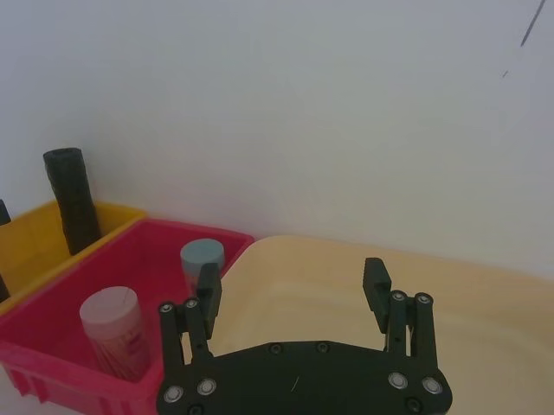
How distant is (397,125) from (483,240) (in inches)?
6.19

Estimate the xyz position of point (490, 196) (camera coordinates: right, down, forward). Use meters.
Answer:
(0.214, -0.011, 0.341)

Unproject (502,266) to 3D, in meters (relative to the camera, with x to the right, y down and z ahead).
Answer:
(0.246, 0.065, 0.371)

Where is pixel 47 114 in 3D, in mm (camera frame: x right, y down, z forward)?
(-347, -140, 505)

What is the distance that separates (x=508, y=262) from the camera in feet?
1.205

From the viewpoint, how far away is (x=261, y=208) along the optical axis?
1.473ft

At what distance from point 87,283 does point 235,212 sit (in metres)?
0.198

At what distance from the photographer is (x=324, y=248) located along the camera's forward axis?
0.423 meters

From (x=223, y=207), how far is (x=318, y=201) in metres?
0.135

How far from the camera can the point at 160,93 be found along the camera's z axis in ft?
1.401

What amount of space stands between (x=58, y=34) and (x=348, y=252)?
1.531ft

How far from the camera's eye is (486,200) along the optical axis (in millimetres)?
343

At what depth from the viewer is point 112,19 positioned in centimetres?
40.5

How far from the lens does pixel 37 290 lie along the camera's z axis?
34.6 centimetres

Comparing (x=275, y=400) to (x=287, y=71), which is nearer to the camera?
(x=275, y=400)

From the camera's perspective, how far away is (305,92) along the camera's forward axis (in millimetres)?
362

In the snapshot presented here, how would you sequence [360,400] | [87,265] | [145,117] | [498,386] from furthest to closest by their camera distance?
1. [145,117]
2. [87,265]
3. [498,386]
4. [360,400]

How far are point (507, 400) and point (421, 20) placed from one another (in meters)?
0.352

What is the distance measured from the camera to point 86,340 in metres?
0.373

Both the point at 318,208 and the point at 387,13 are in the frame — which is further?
the point at 318,208

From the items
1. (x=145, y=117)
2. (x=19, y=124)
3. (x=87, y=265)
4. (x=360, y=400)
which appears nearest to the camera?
(x=360, y=400)

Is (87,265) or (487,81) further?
(87,265)

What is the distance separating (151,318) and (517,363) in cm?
39.9
